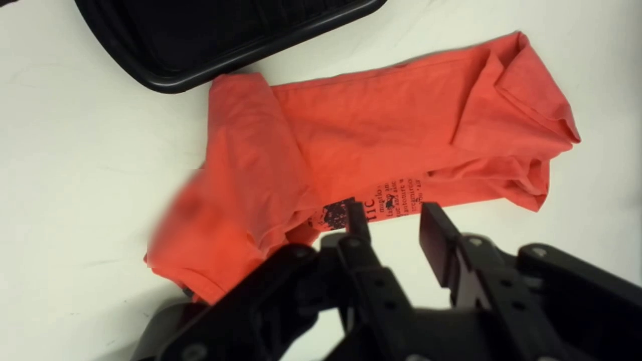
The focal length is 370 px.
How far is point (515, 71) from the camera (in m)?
0.343
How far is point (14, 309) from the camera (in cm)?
39.9
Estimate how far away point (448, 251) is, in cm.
13.5
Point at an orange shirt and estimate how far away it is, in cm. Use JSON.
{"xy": [381, 125], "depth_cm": 34.8}
